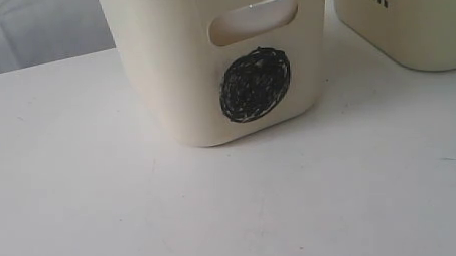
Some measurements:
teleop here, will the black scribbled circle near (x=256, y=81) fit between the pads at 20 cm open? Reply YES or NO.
YES

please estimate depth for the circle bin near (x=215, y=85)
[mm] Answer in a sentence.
Seen from the camera, the circle bin near (x=215, y=85) lies at a depth of 417 mm.

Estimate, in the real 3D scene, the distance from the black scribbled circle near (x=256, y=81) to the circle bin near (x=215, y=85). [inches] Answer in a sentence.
The direct distance between the black scribbled circle near (x=256, y=81) and the circle bin near (x=215, y=85) works out to 1.5 in.

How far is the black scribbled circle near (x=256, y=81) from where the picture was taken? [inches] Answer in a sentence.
The estimated depth of the black scribbled circle near (x=256, y=81) from the camera is 16.9 in.

